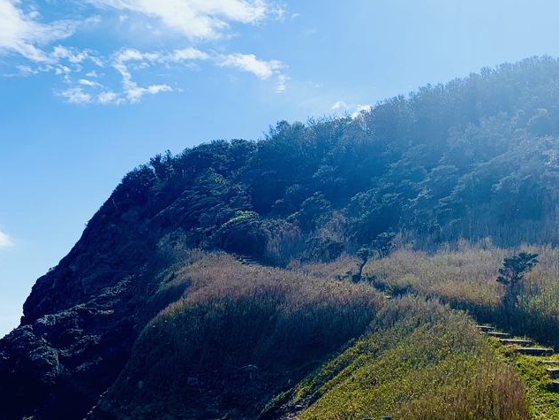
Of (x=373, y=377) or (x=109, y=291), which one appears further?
(x=109, y=291)

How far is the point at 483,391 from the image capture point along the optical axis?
10.9 m

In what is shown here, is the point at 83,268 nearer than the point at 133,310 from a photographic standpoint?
No

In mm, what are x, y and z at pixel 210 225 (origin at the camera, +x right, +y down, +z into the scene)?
(-5378, 1193, 48194)

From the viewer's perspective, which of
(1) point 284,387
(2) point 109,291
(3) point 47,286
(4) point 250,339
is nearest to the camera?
(1) point 284,387

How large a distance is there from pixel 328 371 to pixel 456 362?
5515 mm

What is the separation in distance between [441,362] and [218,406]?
9.56 m

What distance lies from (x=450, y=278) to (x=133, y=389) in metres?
13.5

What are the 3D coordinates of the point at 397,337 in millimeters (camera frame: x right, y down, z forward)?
(3517, 3780, 17706)

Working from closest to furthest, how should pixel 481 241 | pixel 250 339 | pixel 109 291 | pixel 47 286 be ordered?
pixel 250 339 → pixel 481 241 → pixel 109 291 → pixel 47 286

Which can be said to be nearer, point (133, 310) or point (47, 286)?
point (133, 310)

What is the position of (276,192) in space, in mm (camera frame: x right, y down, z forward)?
(-200, -1582, 54709)

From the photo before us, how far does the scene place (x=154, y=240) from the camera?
158 feet

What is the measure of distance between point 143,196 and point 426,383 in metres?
46.6

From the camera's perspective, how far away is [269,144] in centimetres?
6266

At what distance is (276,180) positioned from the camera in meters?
56.2

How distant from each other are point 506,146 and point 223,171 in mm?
26711

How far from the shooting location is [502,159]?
148 feet

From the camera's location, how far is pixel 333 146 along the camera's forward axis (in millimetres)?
60659

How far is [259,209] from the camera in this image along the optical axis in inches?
2061

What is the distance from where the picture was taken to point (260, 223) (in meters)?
46.5

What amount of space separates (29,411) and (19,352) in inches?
173

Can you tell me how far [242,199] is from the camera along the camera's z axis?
5320cm
